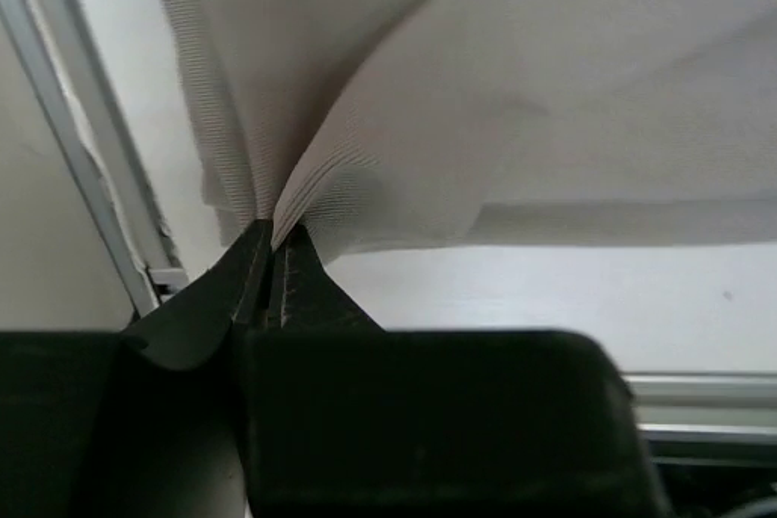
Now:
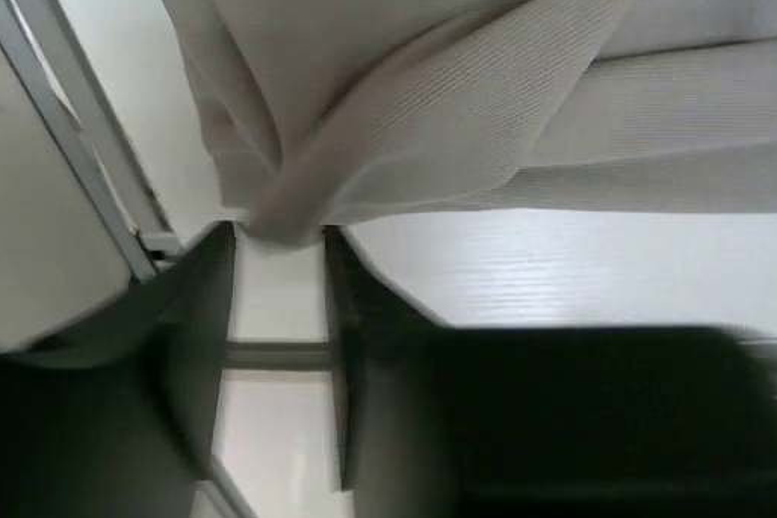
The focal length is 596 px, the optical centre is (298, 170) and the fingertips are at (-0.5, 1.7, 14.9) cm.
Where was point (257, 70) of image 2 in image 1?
[245, 125]
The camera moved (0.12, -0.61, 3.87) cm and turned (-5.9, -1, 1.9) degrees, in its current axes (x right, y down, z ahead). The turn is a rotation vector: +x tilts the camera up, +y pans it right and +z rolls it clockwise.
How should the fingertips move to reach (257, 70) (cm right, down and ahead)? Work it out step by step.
In image 1: (245, 125)
Lens distortion: too large to triangulate
Estimated depth ≈ 15.2 cm
Right of the camera = (x − centre x) × depth ÷ focal length = (257 − 298) × 15.2 ÷ 596 = -1.0 cm
Down from the camera = (y − centre y) × depth ÷ focal length = (70 − 170) × 15.2 ÷ 596 = -2.6 cm
From the fingertips = (right, down, depth) − fingertips = (-1.0, -2.6, 15.2) − (-0.5, 1.7, 14.9) = (-0.5, -4.3, 0.3) cm
Between the fingers? no
